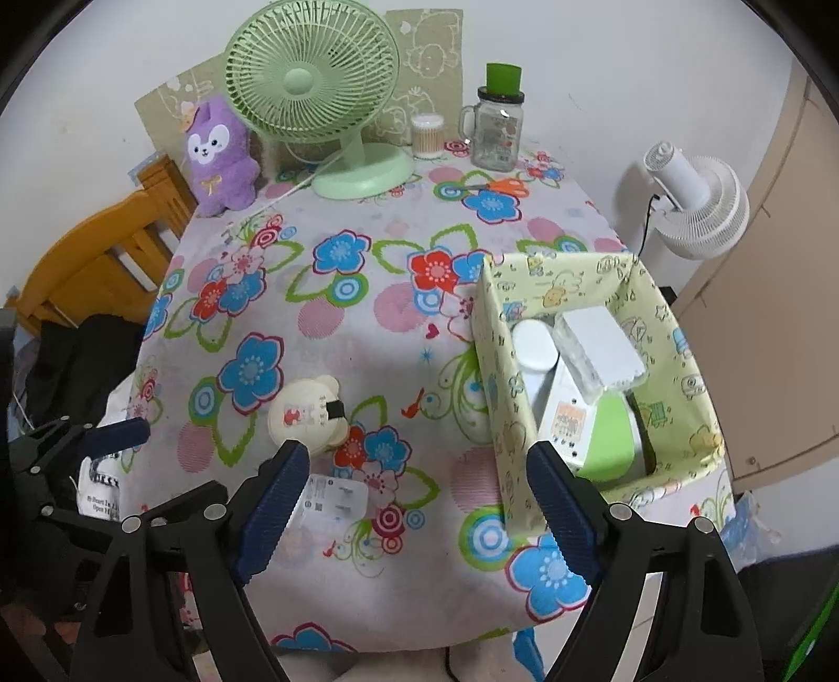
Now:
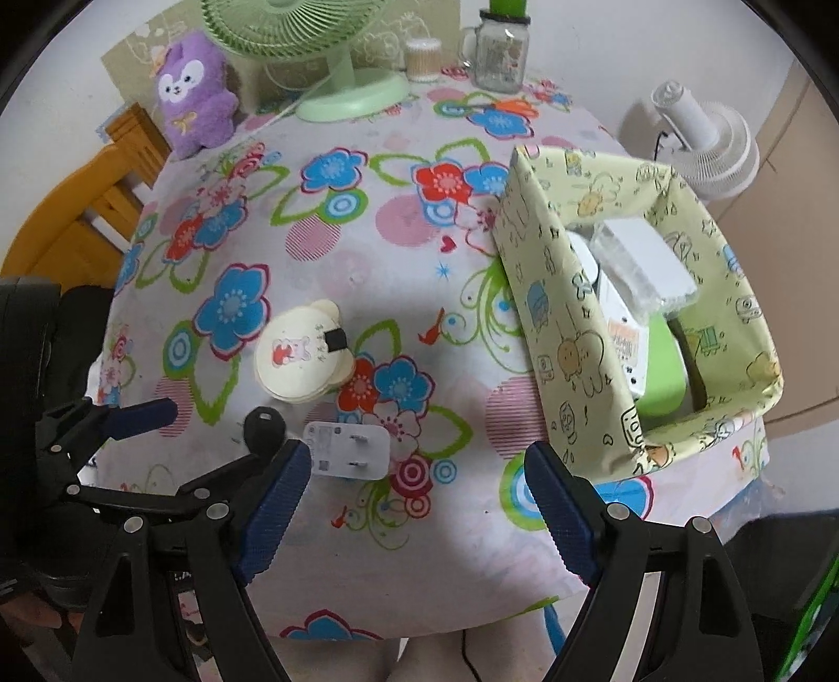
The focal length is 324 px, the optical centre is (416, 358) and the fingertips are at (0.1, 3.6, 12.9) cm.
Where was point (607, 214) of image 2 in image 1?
[569, 305]
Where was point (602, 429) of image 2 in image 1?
[525, 495]
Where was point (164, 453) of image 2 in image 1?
[187, 484]
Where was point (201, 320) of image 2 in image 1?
[224, 379]
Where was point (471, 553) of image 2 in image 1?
[434, 585]
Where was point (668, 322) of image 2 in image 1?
[626, 397]
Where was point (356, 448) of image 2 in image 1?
[344, 496]
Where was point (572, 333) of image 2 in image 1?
[508, 421]
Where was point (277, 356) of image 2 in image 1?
[288, 418]
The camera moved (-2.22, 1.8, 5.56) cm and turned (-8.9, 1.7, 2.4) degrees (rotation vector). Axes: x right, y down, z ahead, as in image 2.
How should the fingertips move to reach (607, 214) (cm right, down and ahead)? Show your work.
In image 1: (569, 305)
Lens distortion: too large to triangulate
Estimated depth ≈ 21.3 cm
Right of the camera ≈ 15.7 cm
Down from the camera ≈ -11.9 cm
Offset = (right, down, depth) − fingertips = (15.7, -11.9, 21.3) − (0.1, 3.6, 12.9) = (15.6, -15.5, 8.4) cm
Between the fingers? no
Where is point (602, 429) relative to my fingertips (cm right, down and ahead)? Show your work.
In image 1: (525, 495)
Lens distortion: too large to triangulate
Estimated depth ≈ 12.6 cm
Right of the camera ≈ 8.3 cm
Down from the camera ≈ 3.2 cm
Offset = (right, down, depth) − fingertips = (8.3, 3.2, 12.6) − (0.1, 3.6, 12.9) = (8.2, -0.4, -0.3) cm
Between the fingers? no
